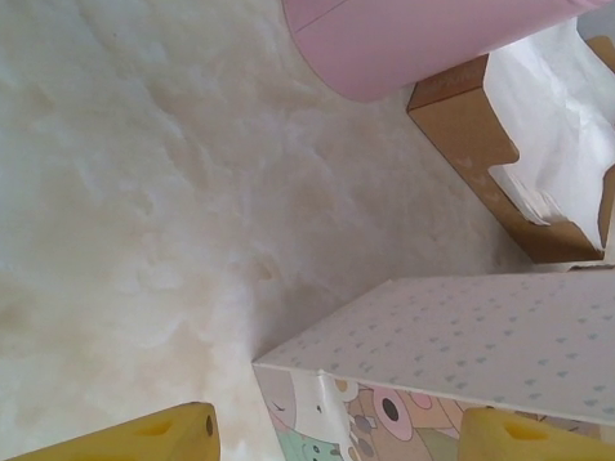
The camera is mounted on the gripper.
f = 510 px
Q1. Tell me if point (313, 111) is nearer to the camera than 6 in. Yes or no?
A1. No

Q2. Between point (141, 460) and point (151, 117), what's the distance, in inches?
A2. Approx. 7.3 in

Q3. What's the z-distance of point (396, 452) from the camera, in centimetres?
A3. Approx. 18.8 cm

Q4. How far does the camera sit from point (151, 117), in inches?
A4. Approx. 9.1 in

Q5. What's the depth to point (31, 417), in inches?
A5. Approx. 7.4 in

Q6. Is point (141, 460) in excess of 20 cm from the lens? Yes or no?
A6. No

